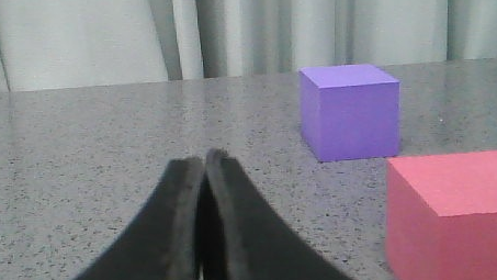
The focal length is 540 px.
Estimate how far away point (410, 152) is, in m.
0.422
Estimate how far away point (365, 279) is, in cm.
27.6
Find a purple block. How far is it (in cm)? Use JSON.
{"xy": [348, 101], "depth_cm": 40.3}
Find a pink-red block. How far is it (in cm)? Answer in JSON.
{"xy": [467, 214], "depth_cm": 22.1}
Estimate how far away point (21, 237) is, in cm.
33.7
